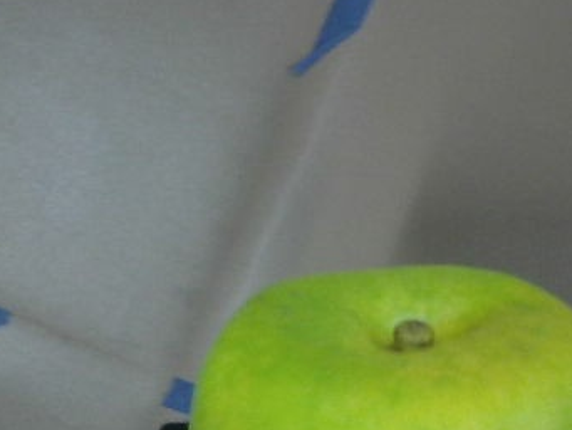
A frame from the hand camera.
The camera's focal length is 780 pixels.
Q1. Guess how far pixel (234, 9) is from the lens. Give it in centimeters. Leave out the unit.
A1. 21.6

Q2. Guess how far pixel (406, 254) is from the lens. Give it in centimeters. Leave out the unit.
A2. 22.4

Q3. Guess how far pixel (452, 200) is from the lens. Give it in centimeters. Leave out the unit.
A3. 22.0

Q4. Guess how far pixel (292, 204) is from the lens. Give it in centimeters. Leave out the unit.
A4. 22.5

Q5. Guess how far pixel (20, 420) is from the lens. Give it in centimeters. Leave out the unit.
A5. 24.5

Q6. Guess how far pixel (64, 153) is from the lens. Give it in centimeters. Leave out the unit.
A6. 22.9

